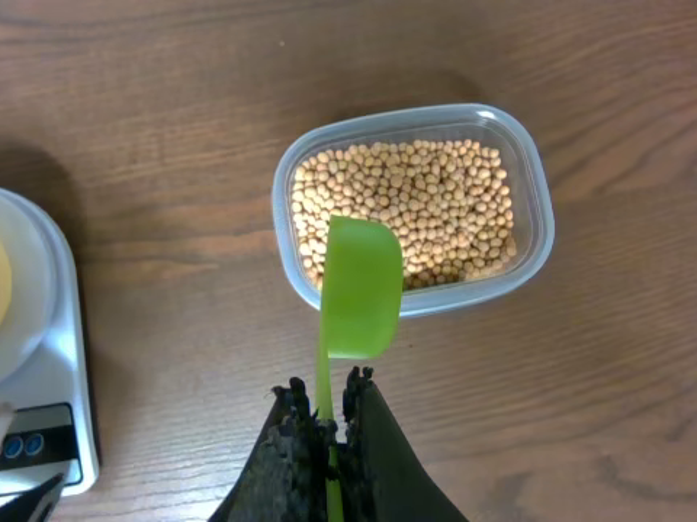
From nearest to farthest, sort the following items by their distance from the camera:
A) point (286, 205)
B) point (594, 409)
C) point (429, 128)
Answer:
point (286, 205)
point (429, 128)
point (594, 409)

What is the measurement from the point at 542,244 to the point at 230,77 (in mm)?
257

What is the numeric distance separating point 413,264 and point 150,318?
0.626 feet

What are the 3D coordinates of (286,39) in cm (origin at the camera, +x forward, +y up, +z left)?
(36.8, 17.5, 4.9)

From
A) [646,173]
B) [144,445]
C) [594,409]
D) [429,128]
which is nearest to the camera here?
[429,128]

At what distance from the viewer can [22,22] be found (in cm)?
35.6

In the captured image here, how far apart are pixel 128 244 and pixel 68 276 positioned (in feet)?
0.152

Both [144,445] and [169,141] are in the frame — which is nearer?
[144,445]

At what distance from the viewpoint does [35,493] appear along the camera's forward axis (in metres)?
0.251

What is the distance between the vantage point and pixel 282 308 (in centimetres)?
34.0

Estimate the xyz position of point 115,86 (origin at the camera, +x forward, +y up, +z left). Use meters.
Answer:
(0.354, 0.137, 0.182)

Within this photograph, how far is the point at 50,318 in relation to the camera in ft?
0.983

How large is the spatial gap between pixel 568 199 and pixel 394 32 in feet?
0.613

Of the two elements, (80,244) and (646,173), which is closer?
(80,244)

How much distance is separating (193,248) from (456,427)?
22.8 centimetres

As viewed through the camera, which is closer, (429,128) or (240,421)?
(429,128)

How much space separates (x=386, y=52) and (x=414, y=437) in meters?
0.290

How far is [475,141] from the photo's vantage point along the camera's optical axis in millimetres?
314

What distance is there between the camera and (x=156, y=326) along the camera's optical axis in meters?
0.332

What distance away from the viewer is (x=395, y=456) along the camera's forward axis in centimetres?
6.7

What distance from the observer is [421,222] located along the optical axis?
0.298 meters

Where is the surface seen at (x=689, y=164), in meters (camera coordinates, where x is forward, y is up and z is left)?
(0.374, 0.074, -0.258)

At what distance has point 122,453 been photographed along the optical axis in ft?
1.046
